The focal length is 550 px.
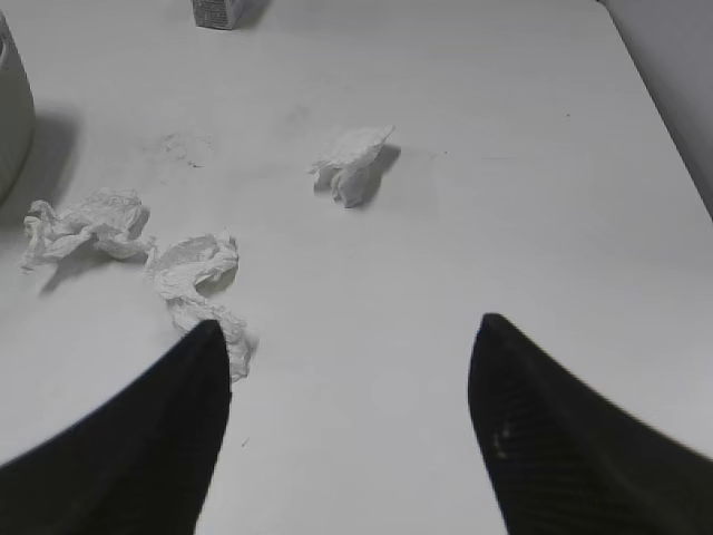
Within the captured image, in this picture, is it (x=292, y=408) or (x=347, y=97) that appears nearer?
(x=292, y=408)

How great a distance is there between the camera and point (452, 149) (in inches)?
16.53

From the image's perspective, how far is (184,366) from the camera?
0.095 m

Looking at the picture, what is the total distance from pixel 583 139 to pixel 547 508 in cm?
39.2

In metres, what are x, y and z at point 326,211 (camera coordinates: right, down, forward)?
(-0.022, -0.025, 0.376)

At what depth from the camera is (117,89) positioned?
481mm

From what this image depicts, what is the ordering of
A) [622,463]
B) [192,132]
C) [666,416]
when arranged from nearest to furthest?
[622,463], [666,416], [192,132]

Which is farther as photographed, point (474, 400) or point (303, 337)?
point (303, 337)

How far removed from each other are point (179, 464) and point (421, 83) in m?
0.440

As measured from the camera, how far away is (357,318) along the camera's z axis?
0.317 m

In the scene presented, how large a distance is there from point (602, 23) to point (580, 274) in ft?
1.083

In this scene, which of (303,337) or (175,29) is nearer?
(303,337)

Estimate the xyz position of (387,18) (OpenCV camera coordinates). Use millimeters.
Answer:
(29, -235, 564)

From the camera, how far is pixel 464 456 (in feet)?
0.868

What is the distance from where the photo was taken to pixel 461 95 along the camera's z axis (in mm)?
469

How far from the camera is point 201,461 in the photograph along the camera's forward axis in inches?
3.96

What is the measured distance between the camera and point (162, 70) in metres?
0.500

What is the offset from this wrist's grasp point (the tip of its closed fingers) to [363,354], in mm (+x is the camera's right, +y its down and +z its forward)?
(4, 34, 181)

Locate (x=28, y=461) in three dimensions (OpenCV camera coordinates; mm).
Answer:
(-42, 27, 70)

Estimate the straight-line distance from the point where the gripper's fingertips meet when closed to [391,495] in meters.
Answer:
0.160

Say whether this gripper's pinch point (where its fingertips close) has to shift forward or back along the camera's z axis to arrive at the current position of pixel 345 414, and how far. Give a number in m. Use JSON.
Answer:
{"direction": "forward", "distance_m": 0.158}

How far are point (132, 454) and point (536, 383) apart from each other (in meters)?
0.061

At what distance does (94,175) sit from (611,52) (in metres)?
0.456

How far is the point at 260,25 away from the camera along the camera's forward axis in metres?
0.555

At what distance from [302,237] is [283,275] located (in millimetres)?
33

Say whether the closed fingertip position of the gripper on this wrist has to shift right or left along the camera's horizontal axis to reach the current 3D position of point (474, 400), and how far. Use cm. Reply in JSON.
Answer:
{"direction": "right", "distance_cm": 2.6}

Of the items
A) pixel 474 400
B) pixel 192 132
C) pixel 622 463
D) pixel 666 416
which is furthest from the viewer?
pixel 192 132
